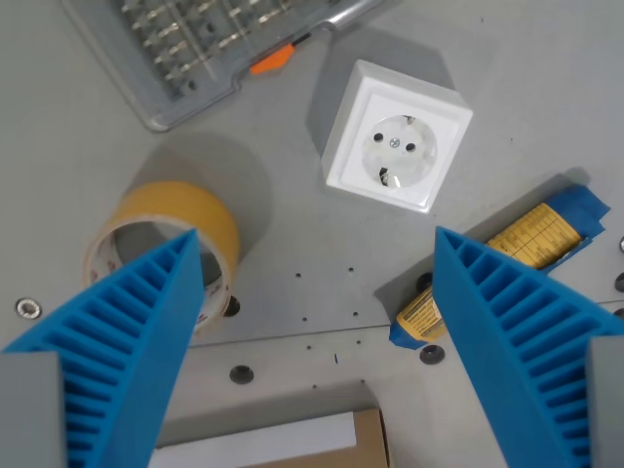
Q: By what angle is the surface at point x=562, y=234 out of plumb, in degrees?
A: 60 deg
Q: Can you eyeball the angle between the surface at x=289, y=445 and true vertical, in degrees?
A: 0 deg
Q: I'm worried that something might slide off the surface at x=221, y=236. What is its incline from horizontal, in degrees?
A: 88 deg
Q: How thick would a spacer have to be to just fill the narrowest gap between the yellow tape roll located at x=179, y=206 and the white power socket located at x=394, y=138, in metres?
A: 0.069 metres
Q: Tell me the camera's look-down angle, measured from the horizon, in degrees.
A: 64 deg
